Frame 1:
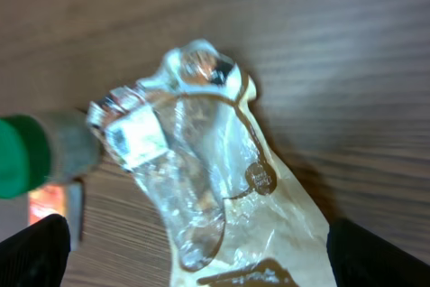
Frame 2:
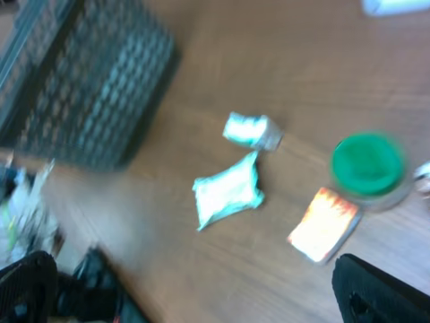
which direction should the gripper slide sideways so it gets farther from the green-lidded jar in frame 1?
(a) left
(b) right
b
